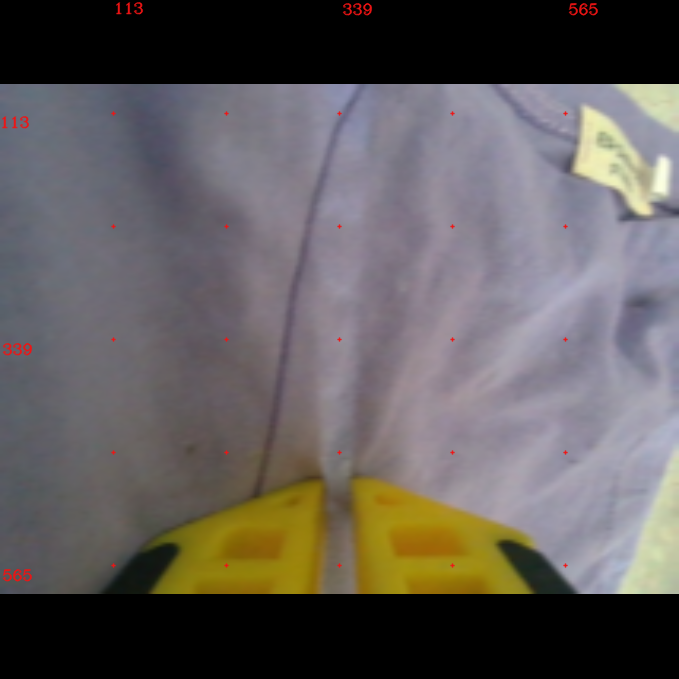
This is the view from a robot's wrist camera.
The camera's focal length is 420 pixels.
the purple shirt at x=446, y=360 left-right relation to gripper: Right
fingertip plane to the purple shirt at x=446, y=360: 2.2 centimeters
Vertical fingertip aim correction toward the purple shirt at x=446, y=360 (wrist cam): Up
